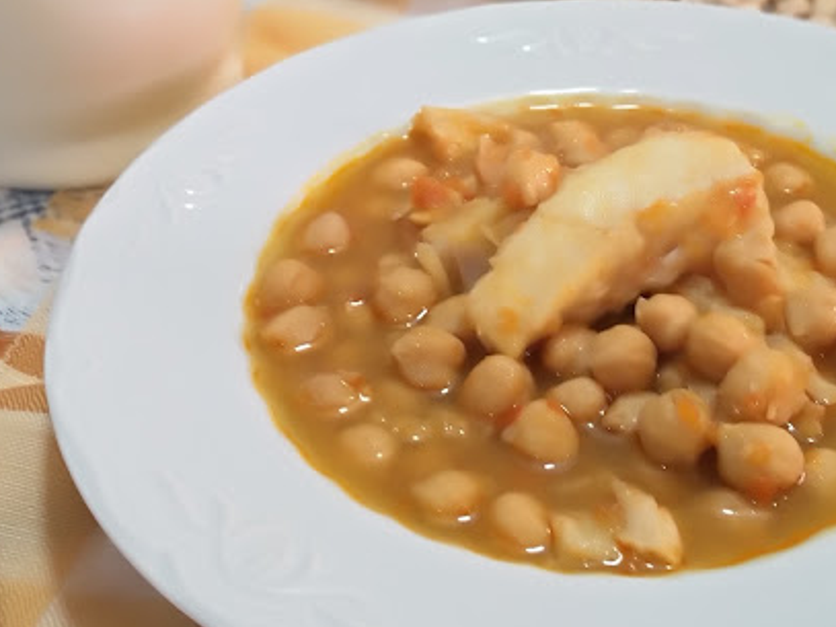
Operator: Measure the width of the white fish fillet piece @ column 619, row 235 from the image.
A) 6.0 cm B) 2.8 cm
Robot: B
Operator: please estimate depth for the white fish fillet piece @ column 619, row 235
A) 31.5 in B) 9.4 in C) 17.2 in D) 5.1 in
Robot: C
